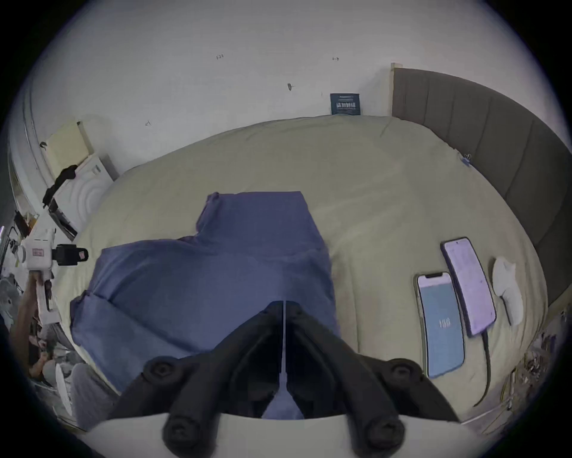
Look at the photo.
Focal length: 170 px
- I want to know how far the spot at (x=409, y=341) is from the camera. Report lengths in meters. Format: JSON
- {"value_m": 0.137}
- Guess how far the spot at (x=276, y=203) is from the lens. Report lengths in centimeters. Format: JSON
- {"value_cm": 31.3}
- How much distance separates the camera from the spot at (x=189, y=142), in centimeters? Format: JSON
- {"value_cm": 91.3}
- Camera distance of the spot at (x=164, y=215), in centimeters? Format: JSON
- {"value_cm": 36.0}
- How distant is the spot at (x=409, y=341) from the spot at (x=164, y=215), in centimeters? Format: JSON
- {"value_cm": 53.7}
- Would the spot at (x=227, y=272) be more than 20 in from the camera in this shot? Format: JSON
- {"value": false}
